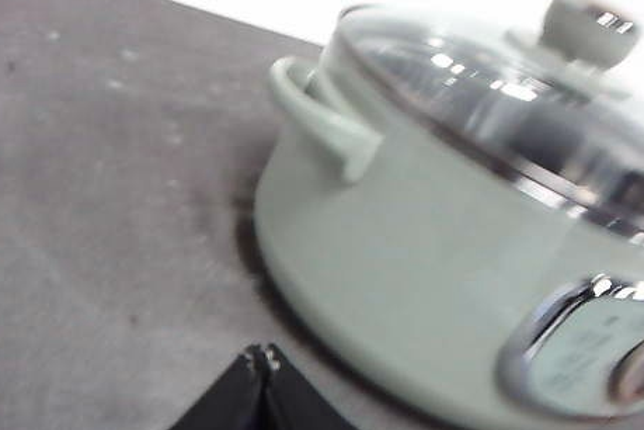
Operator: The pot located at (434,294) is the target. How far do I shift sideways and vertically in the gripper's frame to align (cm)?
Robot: 7.6 to the right, 5.0 down
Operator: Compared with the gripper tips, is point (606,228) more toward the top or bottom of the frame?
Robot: top
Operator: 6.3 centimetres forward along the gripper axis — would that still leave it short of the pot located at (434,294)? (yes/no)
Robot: yes
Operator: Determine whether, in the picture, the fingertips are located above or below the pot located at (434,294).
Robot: below
